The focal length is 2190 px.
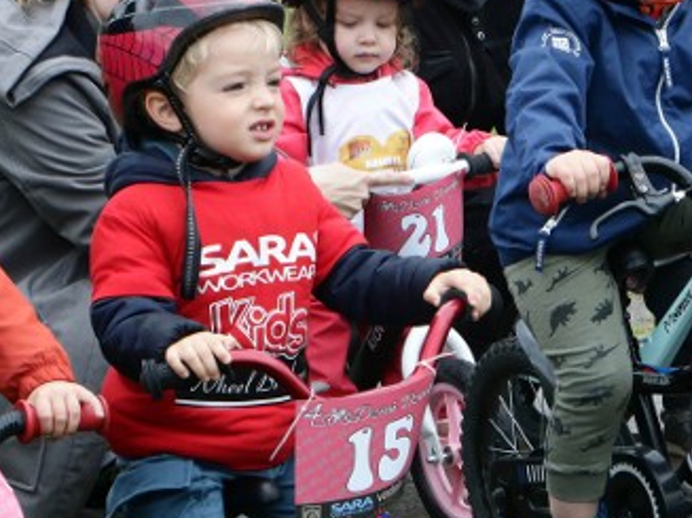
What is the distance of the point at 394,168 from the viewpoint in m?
5.58

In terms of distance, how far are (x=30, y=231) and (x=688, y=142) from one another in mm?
1903

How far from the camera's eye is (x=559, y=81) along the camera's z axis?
4.68 meters

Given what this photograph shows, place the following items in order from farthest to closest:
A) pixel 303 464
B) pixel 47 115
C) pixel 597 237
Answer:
pixel 47 115 → pixel 597 237 → pixel 303 464

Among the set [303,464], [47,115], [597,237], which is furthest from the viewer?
[47,115]

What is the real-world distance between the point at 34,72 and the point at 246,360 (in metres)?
1.95

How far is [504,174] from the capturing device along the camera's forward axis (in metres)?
4.80

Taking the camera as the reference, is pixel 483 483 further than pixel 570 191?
Yes

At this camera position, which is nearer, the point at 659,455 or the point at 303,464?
the point at 303,464

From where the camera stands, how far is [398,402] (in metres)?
3.96

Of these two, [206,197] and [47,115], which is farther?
[47,115]

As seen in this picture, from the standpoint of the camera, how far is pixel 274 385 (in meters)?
4.29

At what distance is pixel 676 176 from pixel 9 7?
207 cm

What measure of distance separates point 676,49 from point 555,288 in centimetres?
60

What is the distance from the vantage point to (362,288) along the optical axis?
432 cm

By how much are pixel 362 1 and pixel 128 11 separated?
4.34ft

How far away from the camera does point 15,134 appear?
5.70m

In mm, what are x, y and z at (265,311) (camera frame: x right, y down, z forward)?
(-156, 104, 4296)

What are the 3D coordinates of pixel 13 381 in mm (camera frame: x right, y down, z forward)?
(-618, 230, 4140)

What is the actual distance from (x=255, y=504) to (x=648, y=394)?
1.07 metres

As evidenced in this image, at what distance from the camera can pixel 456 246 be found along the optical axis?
547cm

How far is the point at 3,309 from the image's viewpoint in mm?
4205

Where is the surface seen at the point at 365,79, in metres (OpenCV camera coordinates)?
(0.05, -0.46, 5.63)
